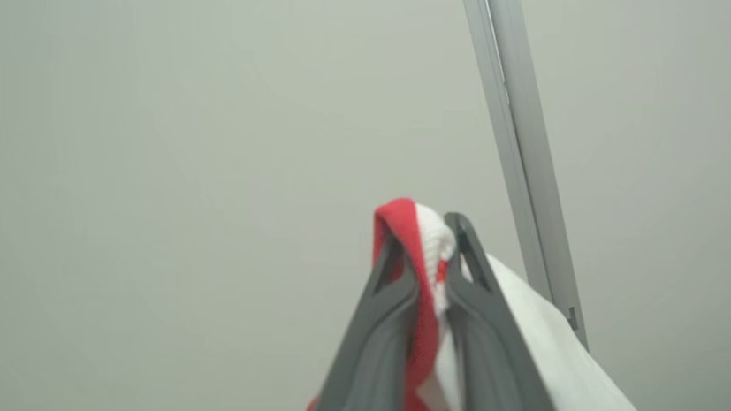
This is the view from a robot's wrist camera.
Query: Estimate the real-world distance between pixel [200, 164] and pixel [98, 105].
[a] 3.8 centimetres
[b] 19.8 centimetres
[c] 11.4 centimetres
[d] 6.6 centimetres
Result: [c] 11.4 centimetres
Query: Determine the distance from pixel [157, 215] to pixel [468, 200].
[a] 19.9 centimetres
[b] 62.2 centimetres
[c] 35.2 centimetres
[d] 110.0 centimetres
Result: [c] 35.2 centimetres
Query: distance camera pixel [200, 164]
[a] 104.9 centimetres
[b] 24.4 centimetres
[c] 50.6 centimetres
[d] 217.6 centimetres
Result: [c] 50.6 centimetres
Query: Work out how far pixel [214, 140] is from pixel [342, 83].
[a] 26.4 centimetres
[b] 15.4 centimetres
[c] 5.2 centimetres
[d] 9.0 centimetres
Result: [b] 15.4 centimetres
Query: How far back from the lens is pixel [468, 200]?
[a] 53.9 centimetres
[b] 103.1 centimetres
Result: [a] 53.9 centimetres
Query: Tell me the distance between the camera and pixel [342, 83].
[a] 51.3 centimetres
[b] 85.3 centimetres
[c] 30.9 centimetres
[d] 141.7 centimetres
Result: [a] 51.3 centimetres
Query: In this picture, how far from the camera is pixel [214, 140]?
[a] 50.5 centimetres
[b] 16.3 centimetres
[c] 28.7 centimetres
[d] 9.3 centimetres
Result: [a] 50.5 centimetres
